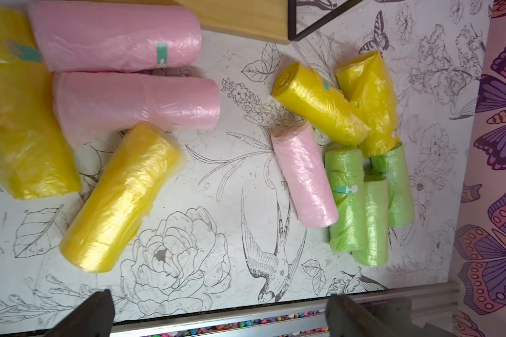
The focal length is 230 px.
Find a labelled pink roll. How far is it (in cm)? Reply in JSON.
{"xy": [90, 36], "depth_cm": 19.2}
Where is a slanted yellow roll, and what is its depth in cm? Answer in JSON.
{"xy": [364, 77], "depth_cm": 31.4}
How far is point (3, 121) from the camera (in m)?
0.171
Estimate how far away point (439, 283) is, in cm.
52.8
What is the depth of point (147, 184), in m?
0.215
